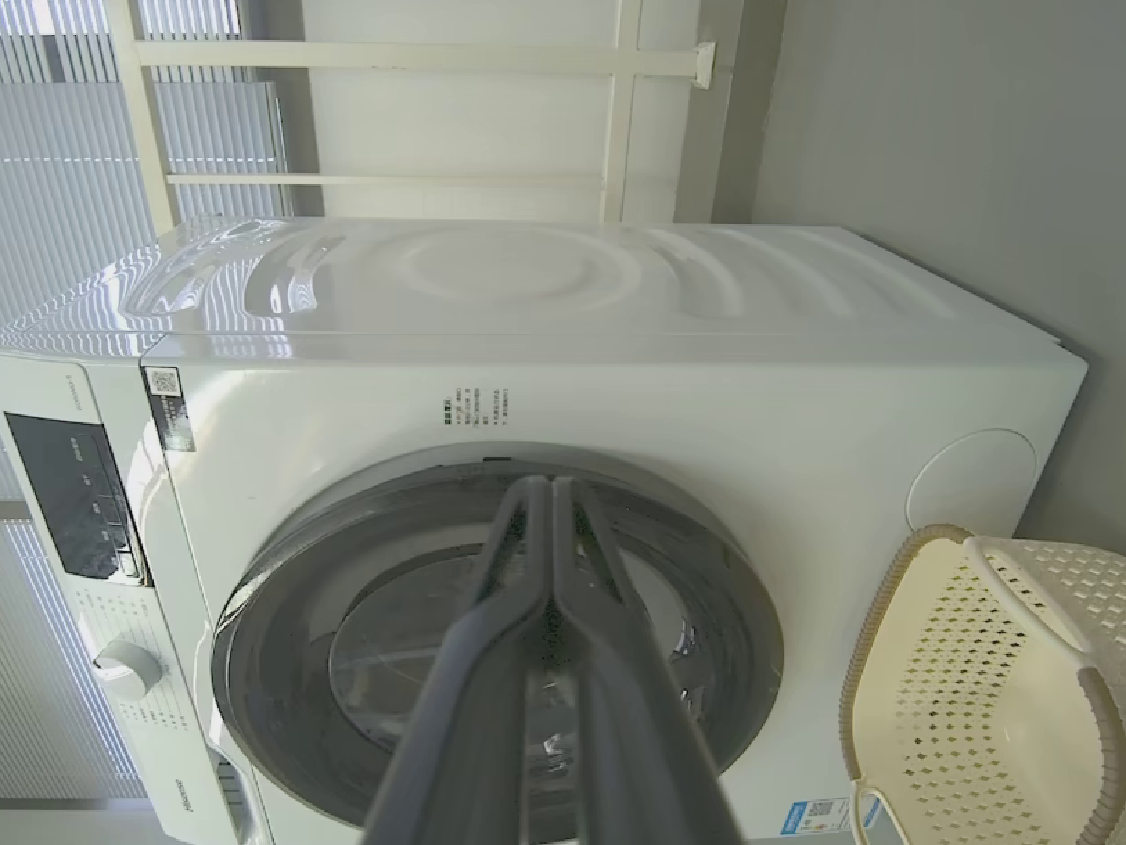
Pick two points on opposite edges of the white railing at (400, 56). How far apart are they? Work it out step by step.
Real size ≈ 89.1 cm
Endpoints: (116, 61), (713, 51)
Size in the image = √((713 − 116)² + (61 − 51)²) = 597 px
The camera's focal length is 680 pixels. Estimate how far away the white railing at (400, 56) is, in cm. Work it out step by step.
Depth = focal length × real size ÷ size in the image = 680 × 89.1 ÷ 597 = 101.5 cm
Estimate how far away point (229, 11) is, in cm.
104.3
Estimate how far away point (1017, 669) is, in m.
0.555
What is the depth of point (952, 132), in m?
0.645
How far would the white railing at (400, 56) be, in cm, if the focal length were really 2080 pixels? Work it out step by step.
Depth = focal length × real size ÷ size in the image = 2080 × 89.1 ÷ 597 = 310.4 cm
